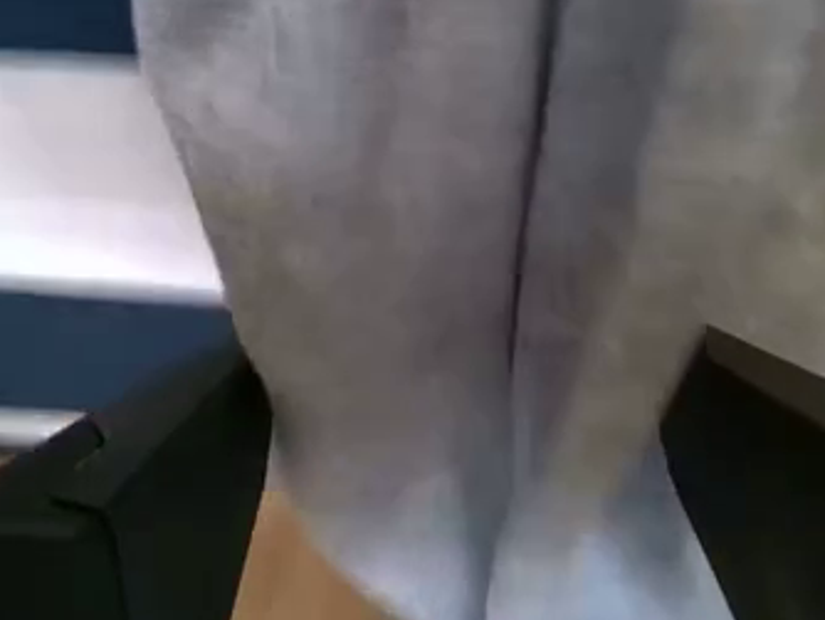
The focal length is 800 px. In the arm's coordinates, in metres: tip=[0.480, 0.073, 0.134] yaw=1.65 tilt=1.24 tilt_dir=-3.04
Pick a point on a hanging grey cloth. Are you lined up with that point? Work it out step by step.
Hanging grey cloth: at (539, 151)
Going straight down, the gripper lands at: (467, 364)
Gap right in the picture ≈ 0.010 m
Gap up in the picture ≈ 0.011 m
Picture right, in the arm's axes = (cos(yaw), sin(yaw)) = (cos(1.65), sin(1.65)) = (-0.079, 0.997)
Picture up, in the arm's axes = (-sin(yaw), cos(yaw)) = (-0.997, -0.079)
Move = gap right × picture right + gap up × picture up = 0.010 × (-0.079, 0.997) + 0.011 × (-0.997, -0.079) = (-0.012, 0.009) m
Target = tip + move = (0.480, 0.073) + (-0.012, 0.009) = (0.468, 0.082) m
Length of the move = √((-0.012)² + 0.009²) = 0.015 m
Lined up (within 0.02 m)? 0.015 < 0.02, so yes
